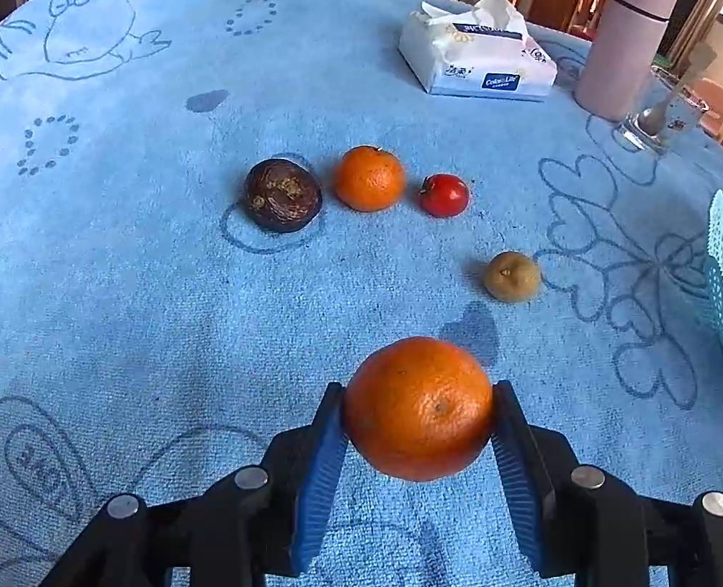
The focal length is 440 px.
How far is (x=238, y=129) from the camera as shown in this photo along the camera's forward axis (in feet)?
0.902

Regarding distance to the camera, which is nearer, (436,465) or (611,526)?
(611,526)

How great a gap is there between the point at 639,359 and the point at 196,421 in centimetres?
22.3

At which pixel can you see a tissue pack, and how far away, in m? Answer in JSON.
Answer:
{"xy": [478, 58], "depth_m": 0.319}

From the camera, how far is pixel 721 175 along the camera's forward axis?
0.346m

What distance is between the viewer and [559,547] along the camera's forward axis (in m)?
0.064

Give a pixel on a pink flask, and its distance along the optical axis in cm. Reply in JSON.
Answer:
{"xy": [626, 47], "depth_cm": 31.2}

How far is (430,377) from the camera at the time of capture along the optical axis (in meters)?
0.105

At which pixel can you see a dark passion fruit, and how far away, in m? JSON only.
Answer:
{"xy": [281, 195], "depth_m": 0.221}

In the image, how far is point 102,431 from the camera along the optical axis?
0.156 meters

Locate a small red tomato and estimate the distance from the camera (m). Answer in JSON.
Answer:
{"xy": [443, 195], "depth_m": 0.242}

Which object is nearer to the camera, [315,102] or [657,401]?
[657,401]

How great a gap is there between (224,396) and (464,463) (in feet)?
0.346

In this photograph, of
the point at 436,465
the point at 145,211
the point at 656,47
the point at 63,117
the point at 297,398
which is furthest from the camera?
the point at 656,47

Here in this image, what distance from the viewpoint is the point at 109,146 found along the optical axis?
0.254 metres

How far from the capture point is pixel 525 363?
0.659 ft

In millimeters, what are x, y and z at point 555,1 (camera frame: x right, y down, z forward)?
(588, -936, 1088)

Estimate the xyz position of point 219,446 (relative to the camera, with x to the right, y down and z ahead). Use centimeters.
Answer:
(-5.7, 5.9, 16.1)

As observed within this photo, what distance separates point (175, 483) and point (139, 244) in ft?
0.411

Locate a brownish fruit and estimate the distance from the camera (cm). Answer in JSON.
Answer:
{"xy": [512, 275], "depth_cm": 20.8}

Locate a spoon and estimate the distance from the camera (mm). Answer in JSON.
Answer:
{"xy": [658, 123], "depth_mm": 332}

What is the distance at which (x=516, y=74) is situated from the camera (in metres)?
0.335

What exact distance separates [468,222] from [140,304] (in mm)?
185
